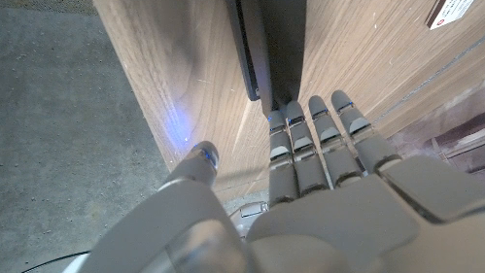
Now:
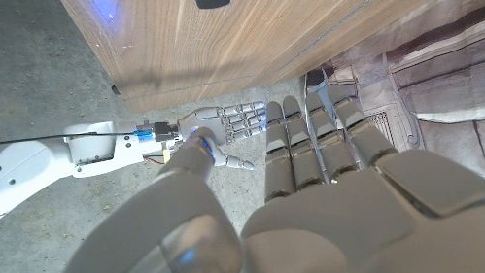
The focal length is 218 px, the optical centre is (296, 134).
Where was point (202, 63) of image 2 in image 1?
[253, 165]
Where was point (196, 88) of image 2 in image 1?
[245, 186]
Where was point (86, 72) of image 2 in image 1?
[155, 175]
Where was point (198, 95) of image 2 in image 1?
[246, 191]
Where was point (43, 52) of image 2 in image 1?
[128, 162]
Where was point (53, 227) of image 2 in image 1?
out of view
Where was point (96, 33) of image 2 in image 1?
[172, 153]
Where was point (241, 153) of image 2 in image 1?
hidden
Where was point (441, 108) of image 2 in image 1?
out of view
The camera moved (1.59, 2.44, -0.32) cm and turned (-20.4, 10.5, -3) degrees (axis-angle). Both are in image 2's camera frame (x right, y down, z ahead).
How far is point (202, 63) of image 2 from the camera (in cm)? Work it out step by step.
In image 1: (253, 165)
Lens distortion: small, but non-square pixels can throw off triangulation
Depth by eye ~ 50.0 cm
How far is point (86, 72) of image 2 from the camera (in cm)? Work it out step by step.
In image 1: (155, 175)
Lens distortion: small, but non-square pixels can throw off triangulation
Depth by eye ~ 87.5 cm
